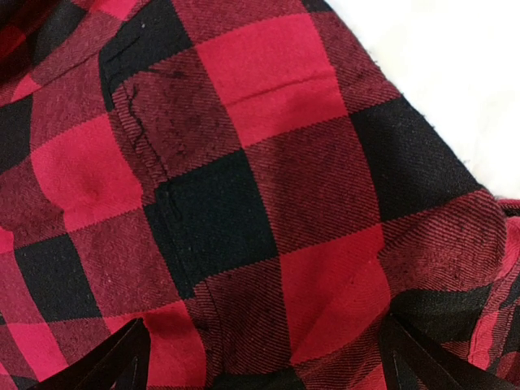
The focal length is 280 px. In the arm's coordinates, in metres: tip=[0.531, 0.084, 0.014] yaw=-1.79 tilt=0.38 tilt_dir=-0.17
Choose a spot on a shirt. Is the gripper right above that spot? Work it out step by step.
Shirt: pixel (219, 176)
Spot straight below the gripper: (264, 336)
Offset right in the picture ≈ -0.013 m
Offset up in the picture ≈ 0.059 m
Picture right, in the arm's axes = (cos(yaw), sin(yaw)) = (cos(-1.79), sin(-1.79)) = (-0.217, -0.976)
Picture up, in the arm's axes = (-sin(yaw), cos(yaw)) = (0.976, -0.217)
Move = offset right * picture right + offset up * picture up = -0.013 * (-0.217, -0.976) + 0.059 * (0.976, -0.217) = (0.060, 0.000) m
Target = tip + move = (0.531, 0.084) + (0.060, 0.000) = (0.591, 0.084) m
Distance to move = sqrt(0.060^2 + 0.000^2) = 0.060 m
Lined up (within 0.02 m)? 0.060 >= 0.02, so no
